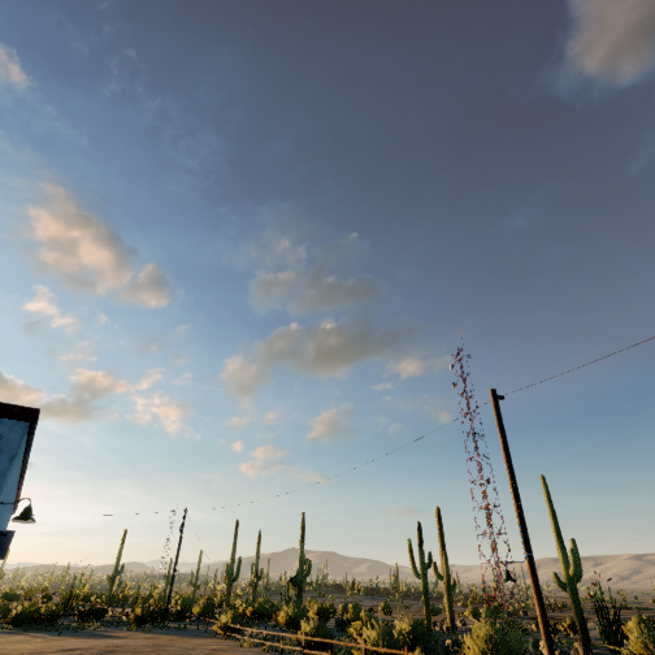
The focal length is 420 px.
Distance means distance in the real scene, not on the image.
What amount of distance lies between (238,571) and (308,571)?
28.9 ft

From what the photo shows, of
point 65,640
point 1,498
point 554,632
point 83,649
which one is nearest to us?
point 1,498

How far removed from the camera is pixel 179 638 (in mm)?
29365

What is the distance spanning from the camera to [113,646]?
22.5 meters

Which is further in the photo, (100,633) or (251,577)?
(251,577)

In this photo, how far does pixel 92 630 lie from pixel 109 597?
147ft

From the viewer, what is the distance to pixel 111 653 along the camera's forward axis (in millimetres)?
19853

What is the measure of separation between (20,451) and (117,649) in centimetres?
1803

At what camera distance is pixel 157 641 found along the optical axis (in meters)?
27.1

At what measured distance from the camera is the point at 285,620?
3436 cm

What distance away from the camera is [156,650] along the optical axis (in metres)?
21.3

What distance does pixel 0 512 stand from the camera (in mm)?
10458

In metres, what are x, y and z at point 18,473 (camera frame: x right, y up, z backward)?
(-7.99, -3.75, -11.56)

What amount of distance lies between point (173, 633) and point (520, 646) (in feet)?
88.7

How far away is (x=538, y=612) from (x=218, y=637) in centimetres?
2805

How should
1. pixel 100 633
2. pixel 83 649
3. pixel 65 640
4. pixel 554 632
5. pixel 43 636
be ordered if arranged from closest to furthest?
1. pixel 83 649
2. pixel 65 640
3. pixel 43 636
4. pixel 100 633
5. pixel 554 632

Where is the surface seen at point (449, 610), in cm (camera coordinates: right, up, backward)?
(1107, -2502, -3847)

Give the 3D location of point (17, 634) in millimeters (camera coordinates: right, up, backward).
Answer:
(-19866, -19693, -29375)

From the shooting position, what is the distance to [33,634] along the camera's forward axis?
2938 centimetres

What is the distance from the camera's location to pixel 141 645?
23.5 meters

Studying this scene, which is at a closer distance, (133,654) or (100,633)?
(133,654)

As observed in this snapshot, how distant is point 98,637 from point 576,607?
3084cm
